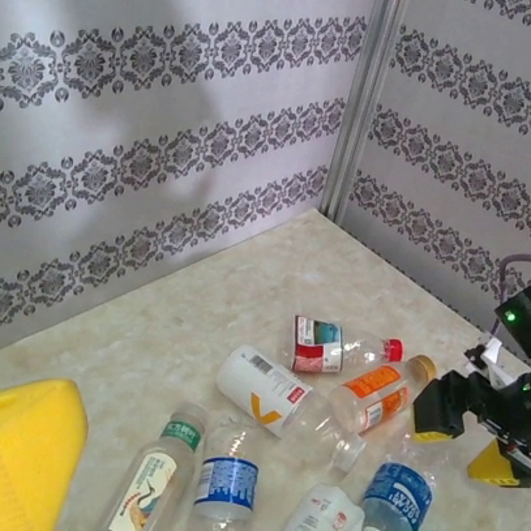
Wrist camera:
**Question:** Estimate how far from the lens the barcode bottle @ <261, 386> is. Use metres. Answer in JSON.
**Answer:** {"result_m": 0.581}

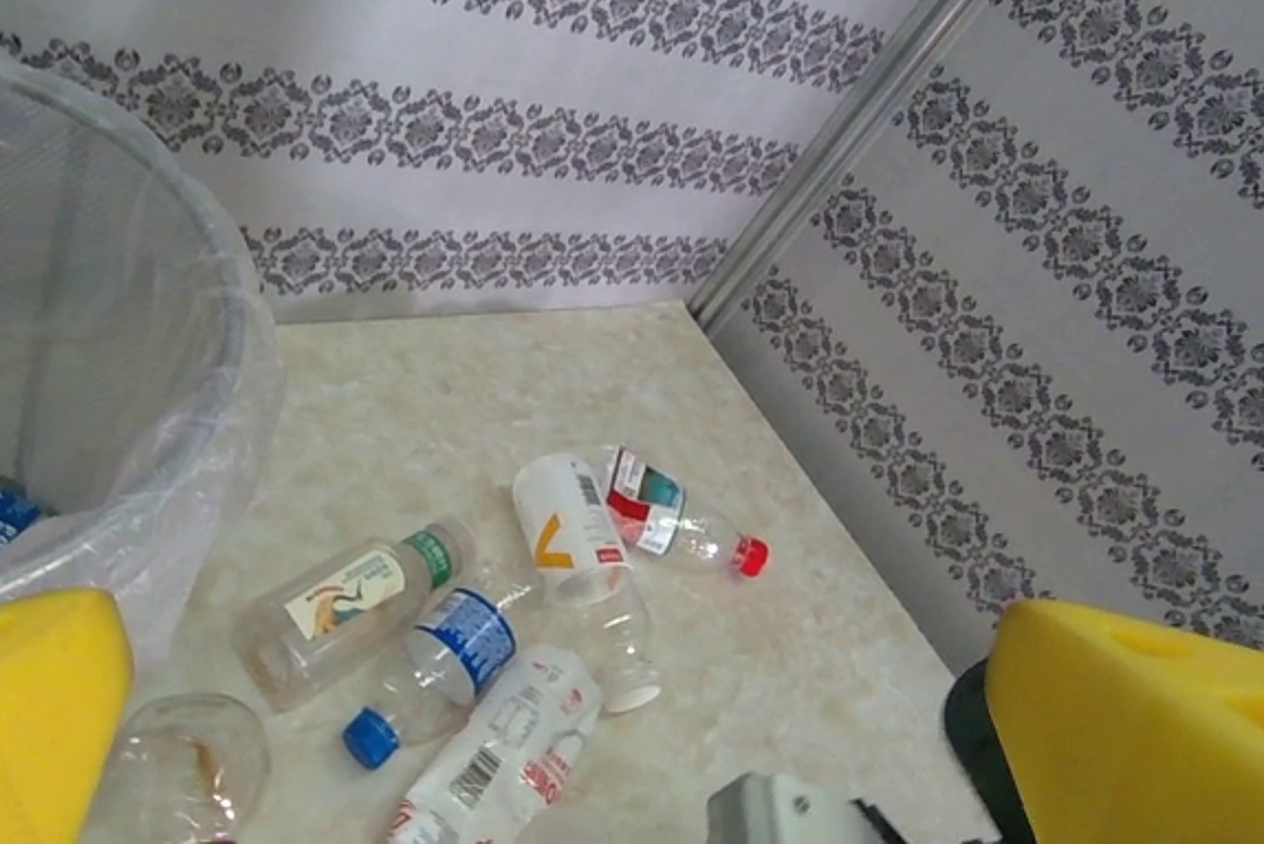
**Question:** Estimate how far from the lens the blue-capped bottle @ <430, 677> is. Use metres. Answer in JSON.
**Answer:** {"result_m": 0.523}

